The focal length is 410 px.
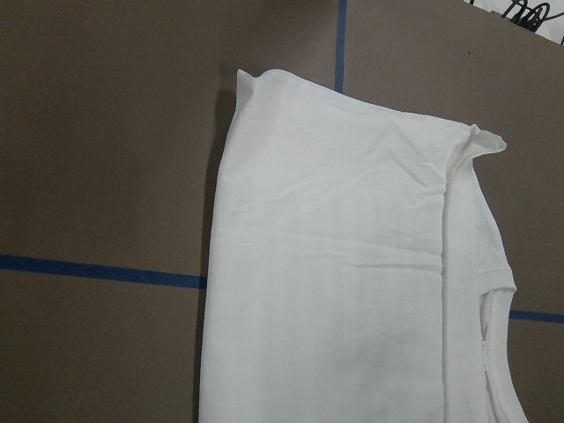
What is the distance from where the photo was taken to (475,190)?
463 millimetres

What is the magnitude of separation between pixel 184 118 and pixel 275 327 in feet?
0.64

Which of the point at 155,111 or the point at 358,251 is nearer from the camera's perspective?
the point at 155,111

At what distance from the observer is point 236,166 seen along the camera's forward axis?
0.35 meters

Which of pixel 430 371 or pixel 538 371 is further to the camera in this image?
pixel 538 371

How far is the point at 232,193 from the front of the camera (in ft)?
1.15

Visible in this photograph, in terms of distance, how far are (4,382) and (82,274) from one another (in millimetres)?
82

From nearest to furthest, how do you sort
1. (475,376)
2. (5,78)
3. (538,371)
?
(5,78)
(475,376)
(538,371)

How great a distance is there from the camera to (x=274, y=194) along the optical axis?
0.37 metres

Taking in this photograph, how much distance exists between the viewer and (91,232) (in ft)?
1.00

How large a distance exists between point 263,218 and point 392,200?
5.58 inches

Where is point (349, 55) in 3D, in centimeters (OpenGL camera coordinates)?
(7.2, 17.0, -44.2)

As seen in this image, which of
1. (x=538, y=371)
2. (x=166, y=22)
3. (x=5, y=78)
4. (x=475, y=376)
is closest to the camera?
(x=5, y=78)

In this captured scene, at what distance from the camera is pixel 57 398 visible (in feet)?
0.91

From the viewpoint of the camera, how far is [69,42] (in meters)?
0.33

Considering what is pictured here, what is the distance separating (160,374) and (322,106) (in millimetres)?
278

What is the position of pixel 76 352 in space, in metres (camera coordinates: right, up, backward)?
(-0.144, -0.097, -0.286)

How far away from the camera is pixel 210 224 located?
1.125 feet

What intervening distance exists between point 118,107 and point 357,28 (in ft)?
0.90

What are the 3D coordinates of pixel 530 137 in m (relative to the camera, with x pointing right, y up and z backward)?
(0.320, 0.099, -0.527)

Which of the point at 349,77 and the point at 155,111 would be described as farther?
the point at 349,77

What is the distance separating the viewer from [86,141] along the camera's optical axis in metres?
0.32

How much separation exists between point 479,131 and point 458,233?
0.403 feet
